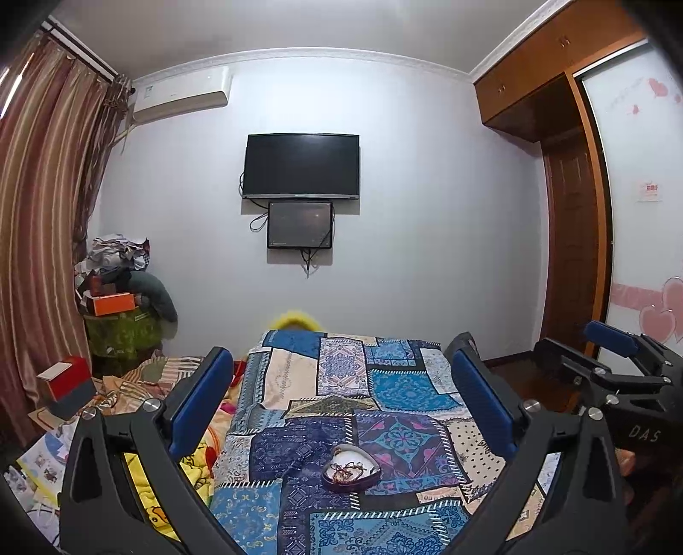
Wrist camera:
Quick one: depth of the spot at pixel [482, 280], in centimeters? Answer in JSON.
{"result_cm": 179.8}
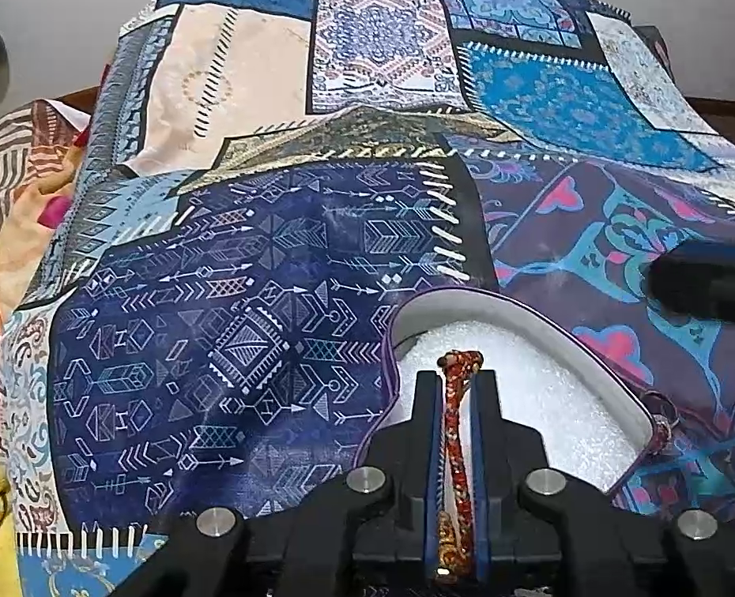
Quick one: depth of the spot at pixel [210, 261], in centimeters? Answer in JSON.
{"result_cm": 20.8}
